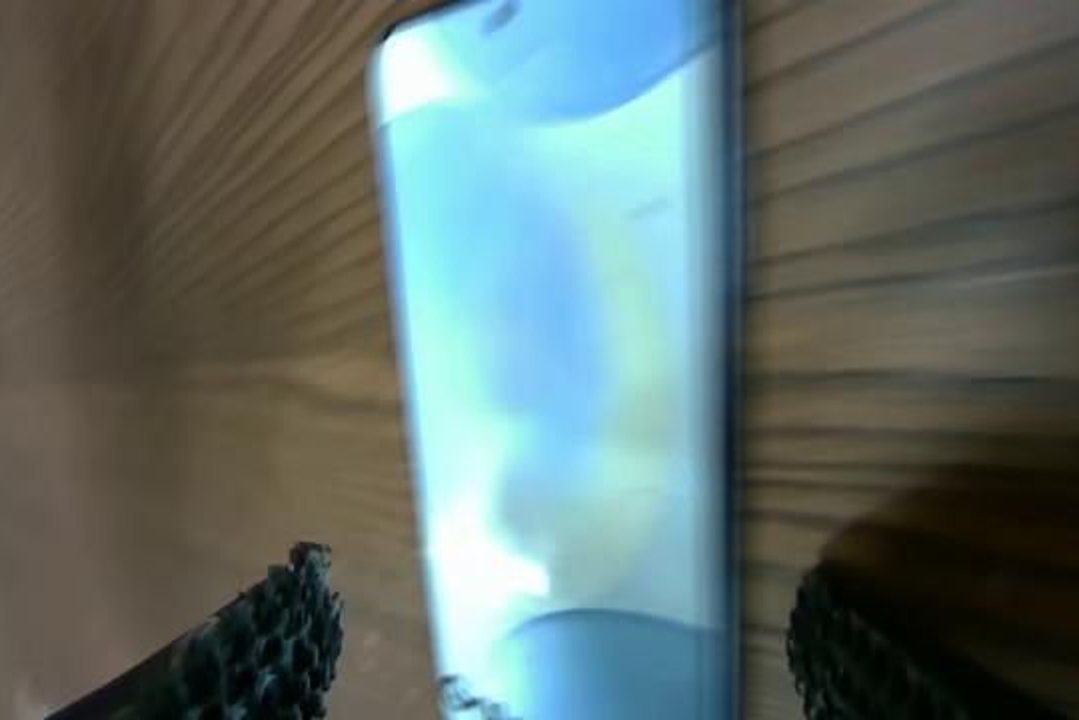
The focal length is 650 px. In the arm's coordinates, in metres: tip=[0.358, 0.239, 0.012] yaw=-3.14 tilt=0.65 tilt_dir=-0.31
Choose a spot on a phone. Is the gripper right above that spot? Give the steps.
Phone: pixel (554, 103)
Going straight down, the gripper lands at: (643, 544)
Error right in the picture ≈ -0.018 m
Error up in the picture ≈ 0.071 m
Picture right, in the arm's axes = (cos(yaw), sin(yaw)) = (cos(-3.14), sin(-3.14)) = (-1.000, -0.002)
Picture up, in the arm's axes = (-sin(yaw), cos(yaw)) = (0.002, -1.000)
Move = error right × picture right + error up × picture up = -0.018 × (-1.000, -0.002) + 0.071 × (0.002, -1.000) = (0.018, -0.071) m
Target = tip + move = (0.358, 0.239) + (0.018, -0.071) = (0.376, 0.168) m
Distance to move = √(0.018² + (-0.071)²) = 0.073 m
Lined up (within 0.02 m)? 0.073 ≥ 0.02, so no
